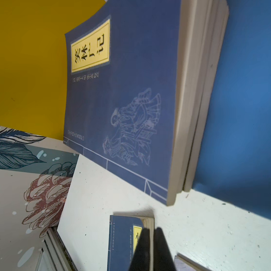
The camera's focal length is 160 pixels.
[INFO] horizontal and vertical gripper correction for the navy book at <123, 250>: Left 0.05 metres / down 0.24 metres
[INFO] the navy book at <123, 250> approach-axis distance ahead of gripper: 0.14 metres
